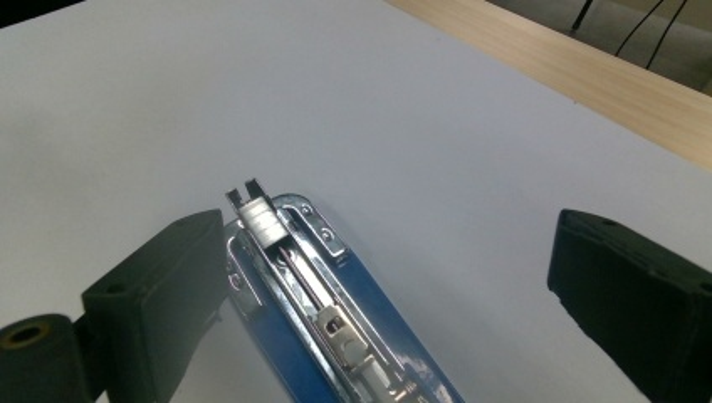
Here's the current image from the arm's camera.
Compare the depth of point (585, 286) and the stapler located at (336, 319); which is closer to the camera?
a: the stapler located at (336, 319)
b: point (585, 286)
b
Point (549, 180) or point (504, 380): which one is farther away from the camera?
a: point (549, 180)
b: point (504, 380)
a
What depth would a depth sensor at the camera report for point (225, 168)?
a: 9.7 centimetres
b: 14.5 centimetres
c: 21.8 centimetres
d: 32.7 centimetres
c
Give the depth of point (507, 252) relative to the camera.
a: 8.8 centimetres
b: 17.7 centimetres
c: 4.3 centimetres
b
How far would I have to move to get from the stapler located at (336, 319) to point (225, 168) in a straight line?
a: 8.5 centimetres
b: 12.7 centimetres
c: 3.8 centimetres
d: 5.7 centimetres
b
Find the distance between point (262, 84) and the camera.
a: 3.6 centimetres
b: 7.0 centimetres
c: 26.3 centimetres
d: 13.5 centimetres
c
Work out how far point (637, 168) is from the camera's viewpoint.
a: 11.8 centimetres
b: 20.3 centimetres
b
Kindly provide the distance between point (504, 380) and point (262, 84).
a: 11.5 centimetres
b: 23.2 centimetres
b
